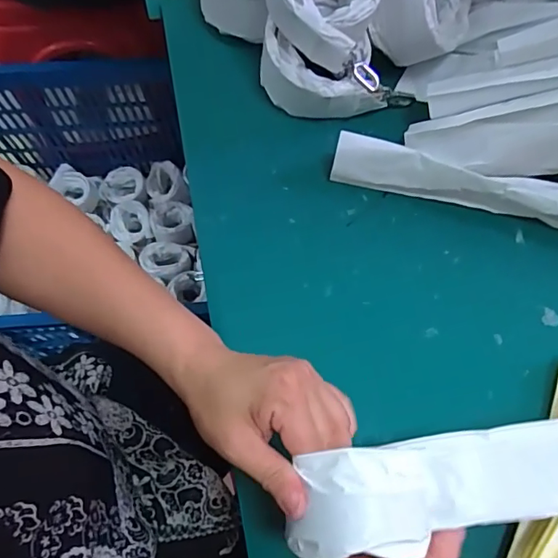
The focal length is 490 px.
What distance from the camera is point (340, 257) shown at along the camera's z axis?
415mm

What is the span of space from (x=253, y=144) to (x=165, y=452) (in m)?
0.292

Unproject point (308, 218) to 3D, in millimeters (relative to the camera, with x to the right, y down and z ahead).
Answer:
(28, -53, 433)

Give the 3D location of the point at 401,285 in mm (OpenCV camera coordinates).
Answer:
(103, 6, 404)

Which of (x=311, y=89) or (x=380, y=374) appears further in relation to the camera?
(x=311, y=89)

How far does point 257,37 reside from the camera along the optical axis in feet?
1.557

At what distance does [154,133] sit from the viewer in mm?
1130

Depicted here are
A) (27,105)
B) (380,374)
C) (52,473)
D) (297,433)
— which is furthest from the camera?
(27,105)

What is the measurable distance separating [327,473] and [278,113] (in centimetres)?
33.7

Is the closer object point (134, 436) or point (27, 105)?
point (134, 436)

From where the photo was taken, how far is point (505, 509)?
0.977ft

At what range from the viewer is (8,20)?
0.905m

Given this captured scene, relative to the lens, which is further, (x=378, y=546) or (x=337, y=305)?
(x=337, y=305)

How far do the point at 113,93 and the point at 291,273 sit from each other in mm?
729

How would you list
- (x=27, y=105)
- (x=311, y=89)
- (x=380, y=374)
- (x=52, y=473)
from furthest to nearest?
(x=27, y=105), (x=311, y=89), (x=380, y=374), (x=52, y=473)

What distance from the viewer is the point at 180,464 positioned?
0.428 metres

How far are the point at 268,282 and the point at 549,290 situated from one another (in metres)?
0.236

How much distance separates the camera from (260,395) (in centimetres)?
27.4

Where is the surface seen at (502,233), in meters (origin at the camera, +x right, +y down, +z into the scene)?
(0.195, -0.039, 0.420)

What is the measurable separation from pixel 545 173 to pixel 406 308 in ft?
0.541

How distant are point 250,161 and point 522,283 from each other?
0.259 m

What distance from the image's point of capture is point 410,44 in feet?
1.430

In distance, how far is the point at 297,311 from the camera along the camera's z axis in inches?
15.96
